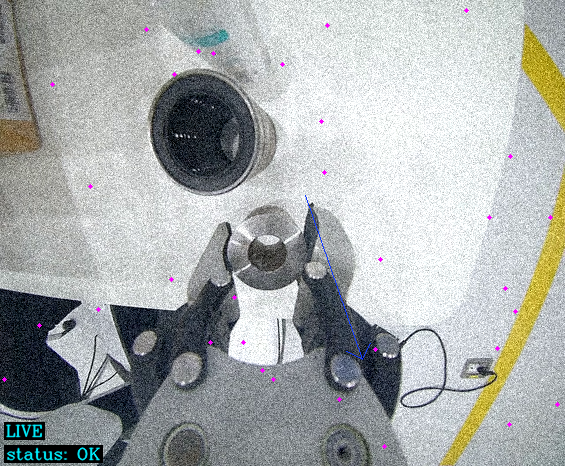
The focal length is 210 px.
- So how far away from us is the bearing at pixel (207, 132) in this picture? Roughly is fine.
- ~135 mm
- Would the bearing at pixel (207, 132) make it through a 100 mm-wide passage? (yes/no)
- yes
